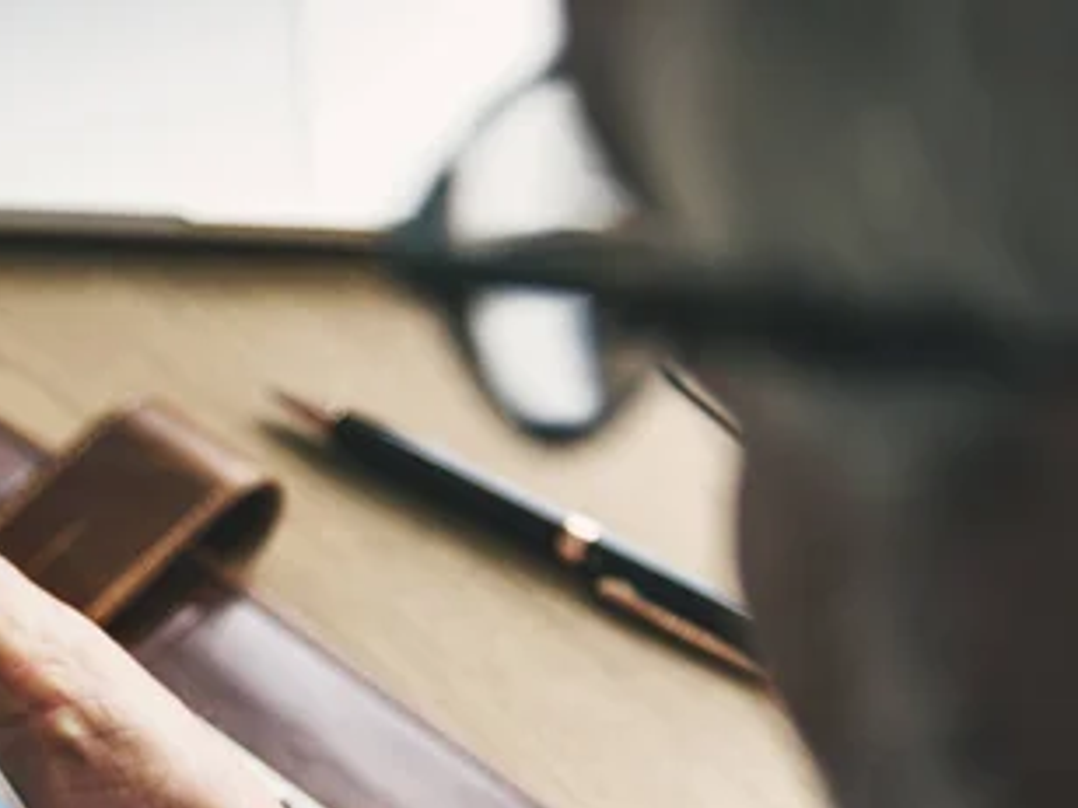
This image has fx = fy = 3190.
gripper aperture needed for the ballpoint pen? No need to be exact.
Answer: about 10 mm
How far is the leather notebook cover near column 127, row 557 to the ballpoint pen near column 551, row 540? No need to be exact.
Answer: about 91 mm
